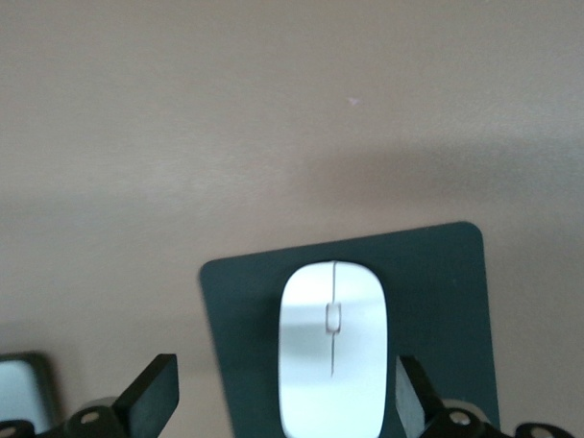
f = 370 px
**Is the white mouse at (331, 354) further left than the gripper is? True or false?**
false

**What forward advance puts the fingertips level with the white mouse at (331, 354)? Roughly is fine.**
1 inch

